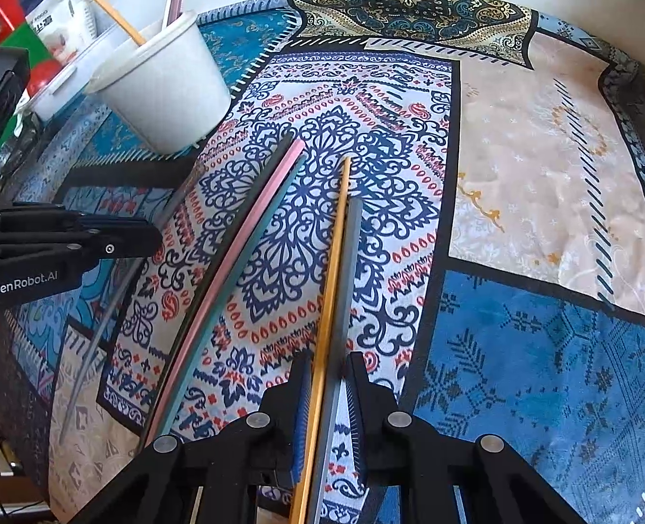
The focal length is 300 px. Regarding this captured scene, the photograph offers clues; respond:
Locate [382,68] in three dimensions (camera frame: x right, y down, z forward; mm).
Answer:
(48, -159, 205)

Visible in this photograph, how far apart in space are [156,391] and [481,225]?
19.4 centimetres

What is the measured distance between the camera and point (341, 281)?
138 millimetres

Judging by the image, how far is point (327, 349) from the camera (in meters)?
0.126

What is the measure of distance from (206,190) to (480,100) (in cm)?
20.3

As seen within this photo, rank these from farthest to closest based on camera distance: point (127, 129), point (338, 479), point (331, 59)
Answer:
point (127, 129) → point (331, 59) → point (338, 479)

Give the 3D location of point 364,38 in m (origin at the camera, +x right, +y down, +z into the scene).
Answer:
(0.040, -0.223, 0.235)

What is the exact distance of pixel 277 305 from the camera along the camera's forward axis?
14.3 centimetres

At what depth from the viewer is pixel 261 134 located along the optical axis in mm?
195

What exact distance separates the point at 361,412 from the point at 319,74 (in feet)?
0.796

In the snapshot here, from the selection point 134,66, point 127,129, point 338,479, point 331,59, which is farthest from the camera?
point 127,129

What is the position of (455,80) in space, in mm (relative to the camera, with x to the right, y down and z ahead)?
(103, -147, 190)

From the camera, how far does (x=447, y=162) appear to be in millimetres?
159

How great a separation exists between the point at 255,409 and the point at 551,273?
0.162m

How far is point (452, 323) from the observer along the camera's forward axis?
0.407 feet

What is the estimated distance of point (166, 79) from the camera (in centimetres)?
15.2

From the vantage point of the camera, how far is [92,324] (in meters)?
0.164

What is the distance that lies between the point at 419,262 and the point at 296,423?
0.094m

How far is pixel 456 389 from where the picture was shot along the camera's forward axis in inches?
4.42

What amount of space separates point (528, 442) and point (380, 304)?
99mm

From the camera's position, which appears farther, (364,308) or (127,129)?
(127,129)

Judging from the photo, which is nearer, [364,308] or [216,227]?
[364,308]
